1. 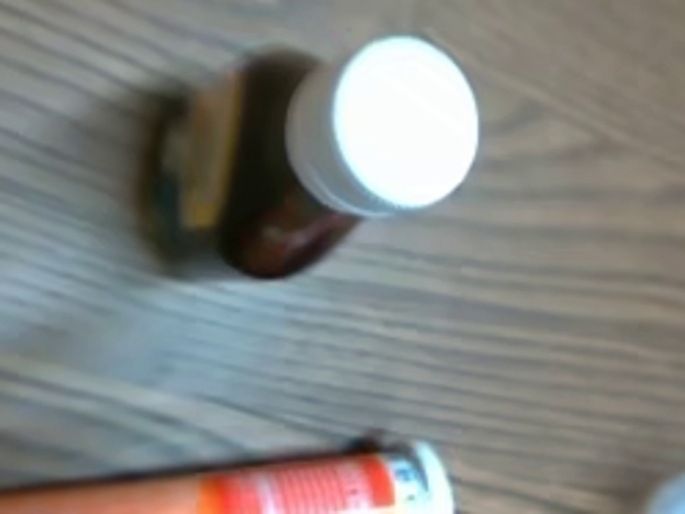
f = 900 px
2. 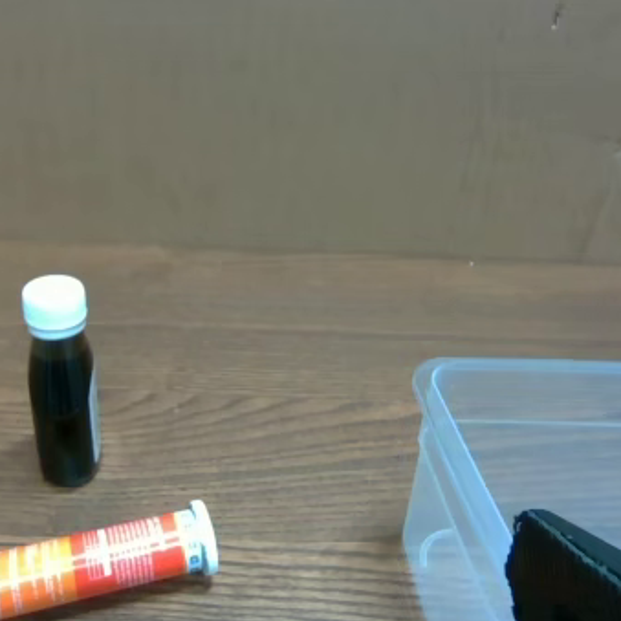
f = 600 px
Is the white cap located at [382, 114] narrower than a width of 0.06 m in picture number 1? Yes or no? yes
